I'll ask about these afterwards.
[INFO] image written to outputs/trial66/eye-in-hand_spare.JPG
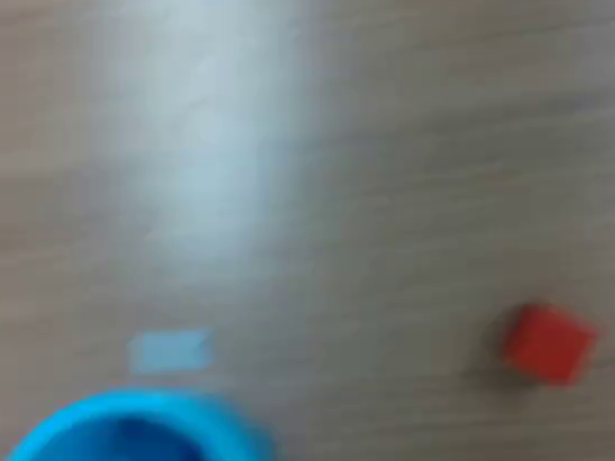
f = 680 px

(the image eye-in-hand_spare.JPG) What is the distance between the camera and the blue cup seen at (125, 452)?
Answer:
29.7 centimeters.
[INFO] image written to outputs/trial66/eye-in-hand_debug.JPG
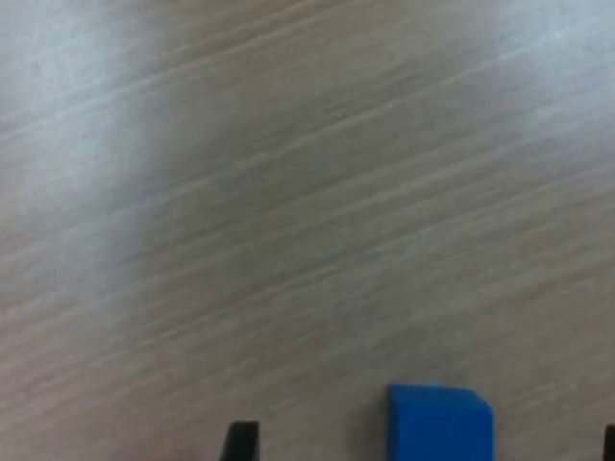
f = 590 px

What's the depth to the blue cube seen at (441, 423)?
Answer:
15.6 centimeters.
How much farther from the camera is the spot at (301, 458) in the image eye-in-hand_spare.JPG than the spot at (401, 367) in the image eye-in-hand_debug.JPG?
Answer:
11.8 centimeters.
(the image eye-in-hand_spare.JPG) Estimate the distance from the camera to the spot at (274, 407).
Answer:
30.5 centimeters.
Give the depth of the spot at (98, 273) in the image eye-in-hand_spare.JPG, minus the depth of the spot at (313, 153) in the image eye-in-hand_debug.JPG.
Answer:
12.5 centimeters.
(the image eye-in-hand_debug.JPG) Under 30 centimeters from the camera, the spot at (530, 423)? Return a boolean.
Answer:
True
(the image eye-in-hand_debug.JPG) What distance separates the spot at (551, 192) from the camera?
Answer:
18.8 centimeters.
